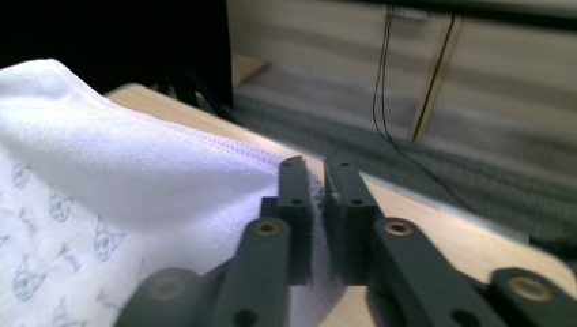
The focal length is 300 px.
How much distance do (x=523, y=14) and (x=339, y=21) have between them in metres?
0.709

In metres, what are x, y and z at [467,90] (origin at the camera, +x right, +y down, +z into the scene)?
(0.741, -0.299, 1.213)

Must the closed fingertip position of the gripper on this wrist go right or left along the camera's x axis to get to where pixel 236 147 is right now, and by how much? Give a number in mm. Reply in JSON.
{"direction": "left", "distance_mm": 39}

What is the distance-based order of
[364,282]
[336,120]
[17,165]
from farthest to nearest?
[336,120]
[17,165]
[364,282]

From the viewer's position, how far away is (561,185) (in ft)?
4.097

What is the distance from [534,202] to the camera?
1.190 m

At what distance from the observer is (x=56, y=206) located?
18.7 cm

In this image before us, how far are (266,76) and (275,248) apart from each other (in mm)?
1990

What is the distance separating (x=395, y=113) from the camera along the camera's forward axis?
148.0cm

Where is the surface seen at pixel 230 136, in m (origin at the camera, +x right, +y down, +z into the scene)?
(-0.097, -0.044, 0.501)

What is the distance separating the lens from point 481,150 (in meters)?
1.410

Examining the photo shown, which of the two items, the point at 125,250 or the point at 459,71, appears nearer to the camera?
the point at 125,250

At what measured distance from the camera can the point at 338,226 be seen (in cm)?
8.3

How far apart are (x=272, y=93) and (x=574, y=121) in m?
1.403

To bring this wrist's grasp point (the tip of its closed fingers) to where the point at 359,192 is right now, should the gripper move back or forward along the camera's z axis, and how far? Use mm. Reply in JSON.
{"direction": "back", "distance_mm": 27}

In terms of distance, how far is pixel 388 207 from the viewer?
1.248 feet

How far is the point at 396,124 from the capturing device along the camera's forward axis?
1516mm

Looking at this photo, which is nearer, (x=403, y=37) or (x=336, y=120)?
(x=403, y=37)

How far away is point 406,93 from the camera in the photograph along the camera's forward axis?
135.1 cm

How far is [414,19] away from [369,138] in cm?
56.3

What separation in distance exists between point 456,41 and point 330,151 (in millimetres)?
678

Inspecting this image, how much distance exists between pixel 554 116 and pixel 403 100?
0.562m

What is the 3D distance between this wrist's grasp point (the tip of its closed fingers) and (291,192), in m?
0.025

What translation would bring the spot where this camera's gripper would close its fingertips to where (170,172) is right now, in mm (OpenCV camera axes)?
(-76, -1, 56)

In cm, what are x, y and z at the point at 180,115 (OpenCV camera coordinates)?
(-20.3, -9.0, 55.6)

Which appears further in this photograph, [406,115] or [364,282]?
[406,115]

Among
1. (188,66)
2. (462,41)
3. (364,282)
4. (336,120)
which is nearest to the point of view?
(364,282)
